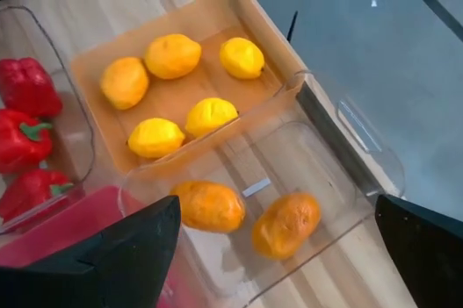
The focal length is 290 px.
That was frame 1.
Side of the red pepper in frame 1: left.
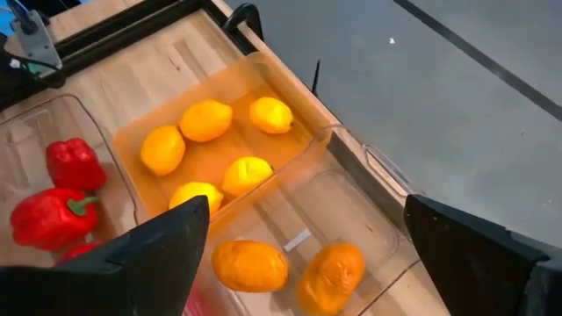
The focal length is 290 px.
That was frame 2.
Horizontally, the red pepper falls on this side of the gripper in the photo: left
